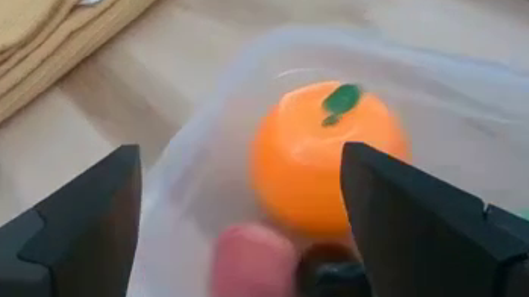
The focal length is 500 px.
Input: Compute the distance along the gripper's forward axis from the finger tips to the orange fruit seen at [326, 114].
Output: about 0.051 meters
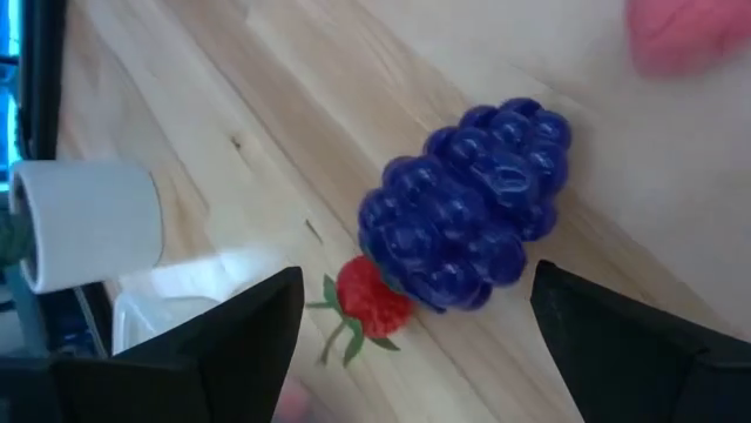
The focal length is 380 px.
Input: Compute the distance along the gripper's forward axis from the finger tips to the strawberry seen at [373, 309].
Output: about 0.015 meters
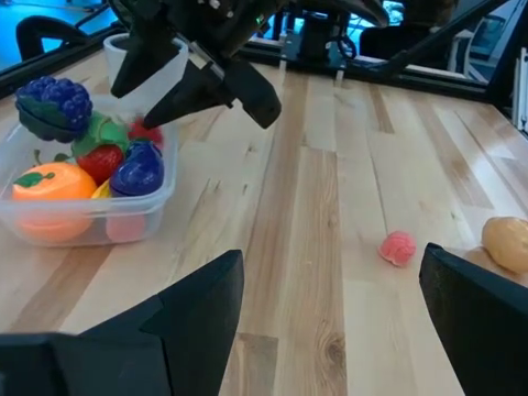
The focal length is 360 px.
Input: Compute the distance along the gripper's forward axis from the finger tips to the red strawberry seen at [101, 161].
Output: about 0.166 meters
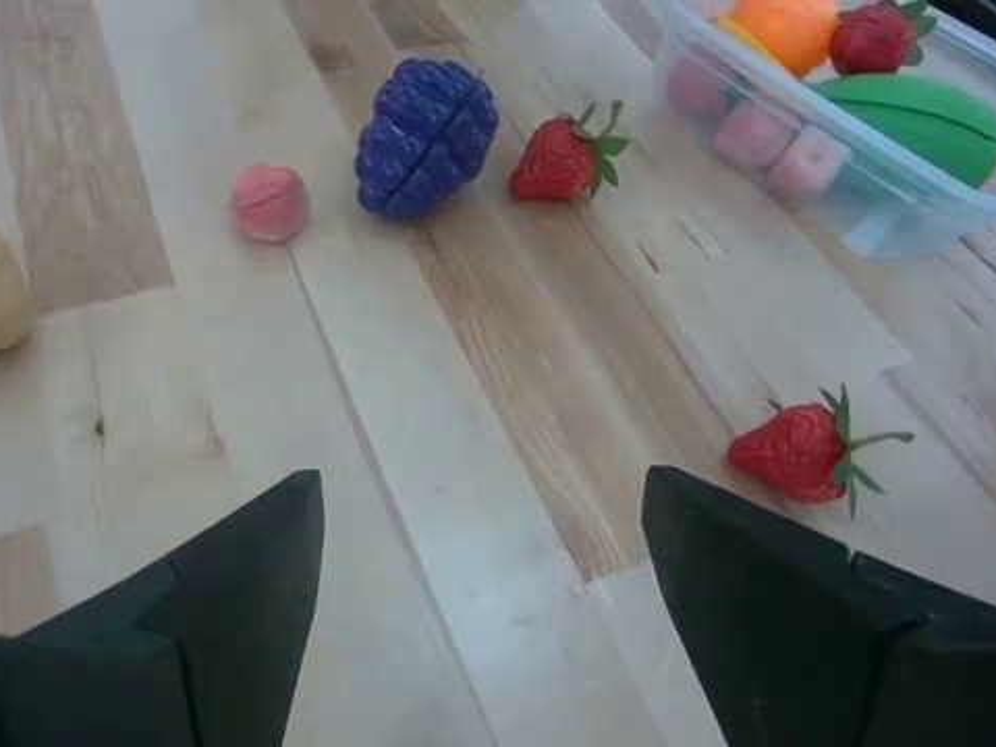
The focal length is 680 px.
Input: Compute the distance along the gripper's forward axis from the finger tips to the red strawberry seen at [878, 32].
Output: about 0.232 meters
